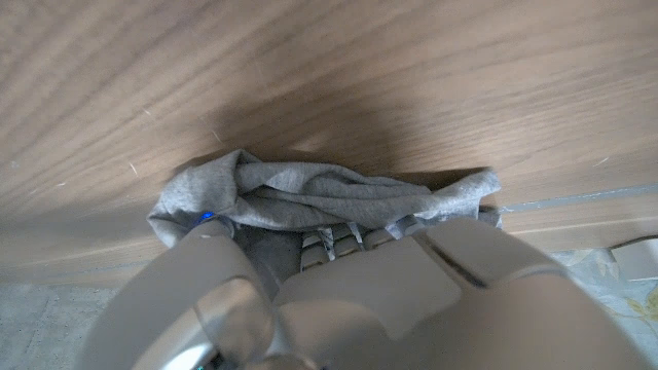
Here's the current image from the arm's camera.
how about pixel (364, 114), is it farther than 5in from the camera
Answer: no
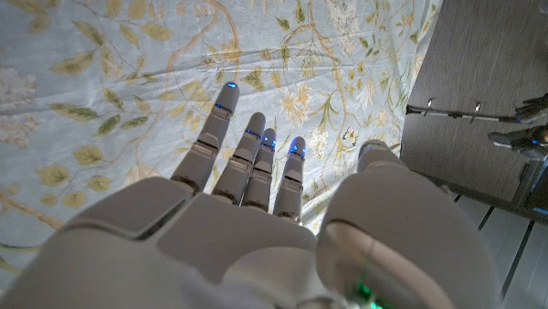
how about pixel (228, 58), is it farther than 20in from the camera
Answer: no
